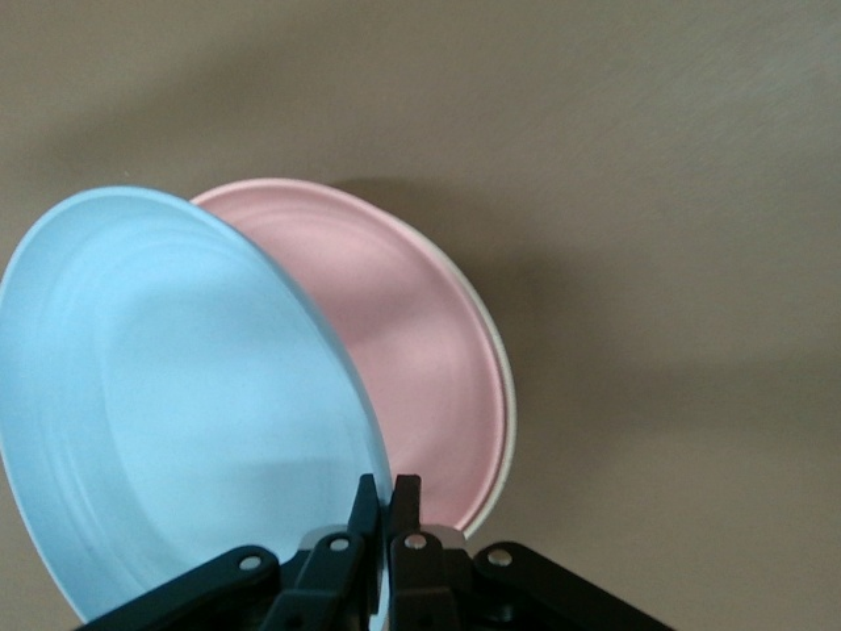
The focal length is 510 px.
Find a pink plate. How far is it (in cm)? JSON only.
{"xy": [409, 355], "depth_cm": 23.5}
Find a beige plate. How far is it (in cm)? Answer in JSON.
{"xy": [510, 435], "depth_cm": 22.2}
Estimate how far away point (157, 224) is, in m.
0.164
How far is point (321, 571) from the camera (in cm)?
10.6
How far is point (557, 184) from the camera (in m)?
0.216
